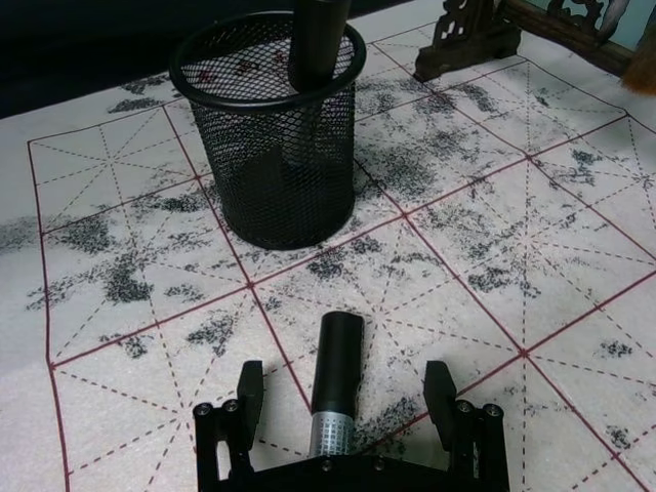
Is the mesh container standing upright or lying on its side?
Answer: It is standing upright.
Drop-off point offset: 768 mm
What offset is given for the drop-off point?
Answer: The drop-off point offset is 768 mm.
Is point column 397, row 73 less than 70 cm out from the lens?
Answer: yep
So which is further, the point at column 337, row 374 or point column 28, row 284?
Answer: point column 28, row 284
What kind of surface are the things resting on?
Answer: They are on a white sheet with red grid lines, dashed guide lines and dark smudges.
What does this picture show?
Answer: A black gripper is positioned around a black and silver cylindrical object on a gridded, ink-smudged white sheet, with a black mesh cup and part of a carved wooden item behind it.
